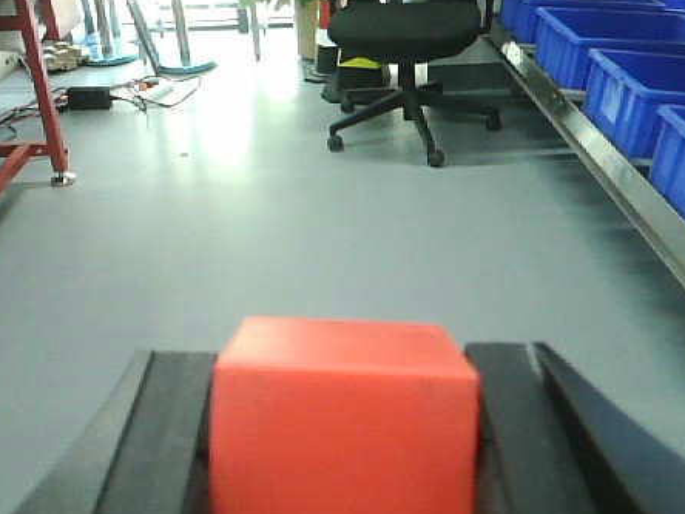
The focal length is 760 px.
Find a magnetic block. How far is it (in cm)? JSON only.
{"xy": [343, 426], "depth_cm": 8.9}
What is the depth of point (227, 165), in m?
2.639
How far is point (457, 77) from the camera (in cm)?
315.3
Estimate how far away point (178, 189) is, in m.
2.500
